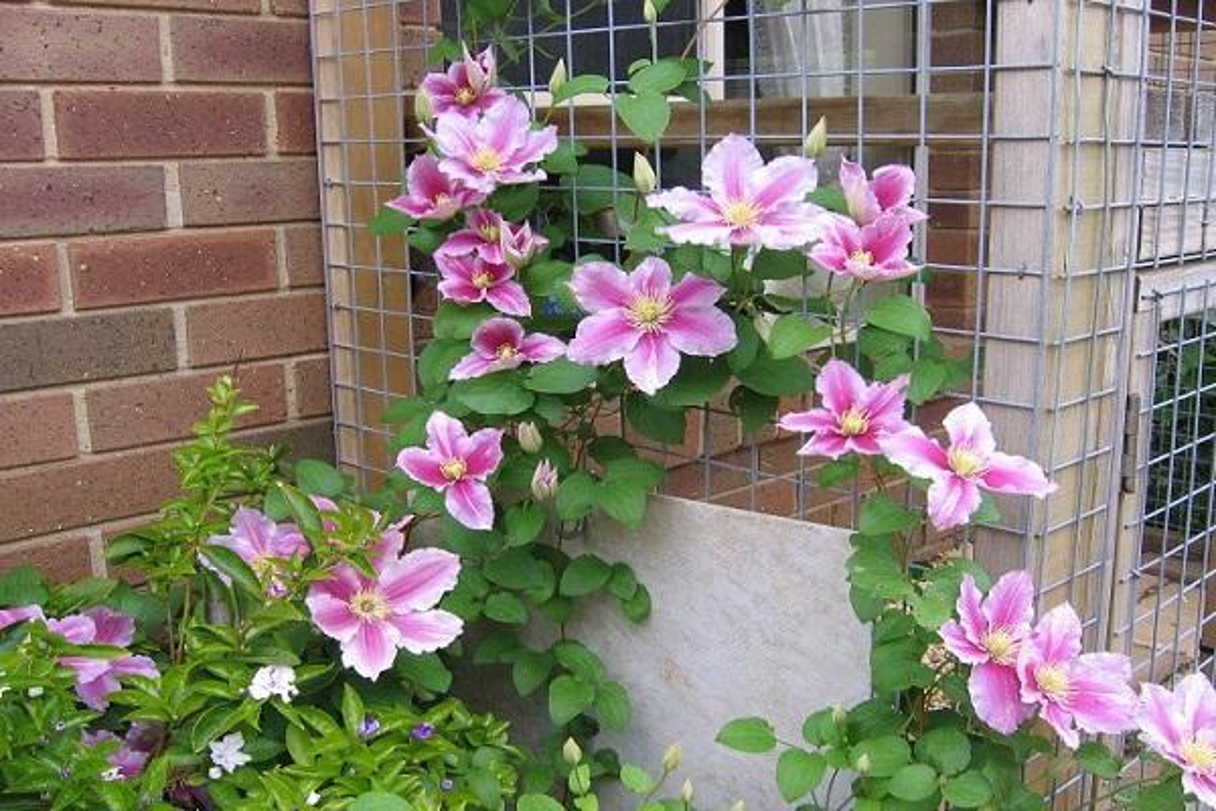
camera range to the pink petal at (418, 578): 174.1cm
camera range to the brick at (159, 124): 197.3cm
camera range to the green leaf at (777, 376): 169.3cm
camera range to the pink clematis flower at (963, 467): 151.1cm
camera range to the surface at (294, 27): 208.4cm
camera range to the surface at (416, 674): 177.8cm
